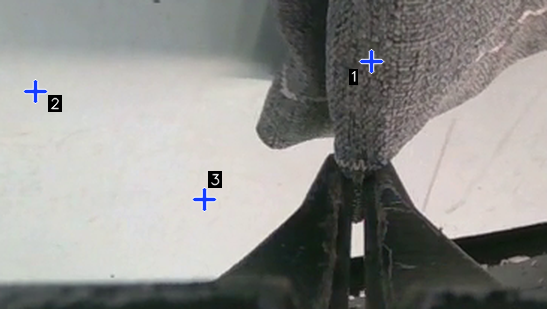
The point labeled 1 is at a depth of 12.2 cm.
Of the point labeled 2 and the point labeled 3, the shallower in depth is the point labeled 2.
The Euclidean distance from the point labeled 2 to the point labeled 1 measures 6.8 cm.
